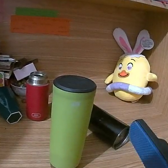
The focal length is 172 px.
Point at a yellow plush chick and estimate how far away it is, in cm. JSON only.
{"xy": [132, 77], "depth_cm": 55.6}
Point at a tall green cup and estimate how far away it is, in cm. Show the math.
Position in the image: (70, 124)
Opposite edges: (50, 120), (88, 127)
Size in pixels = sqrt((88 - 50)**2 + (127 - 120)**2) = 39 px
True size ~ 6.0 cm
Depth = focal length * true size / size in pixels = 172 * 6.0 / 39 = 26.5 cm
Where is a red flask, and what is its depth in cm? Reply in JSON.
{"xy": [37, 97], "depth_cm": 43.0}
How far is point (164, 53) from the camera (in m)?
0.53
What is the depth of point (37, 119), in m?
0.45
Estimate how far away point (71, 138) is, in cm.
25.5
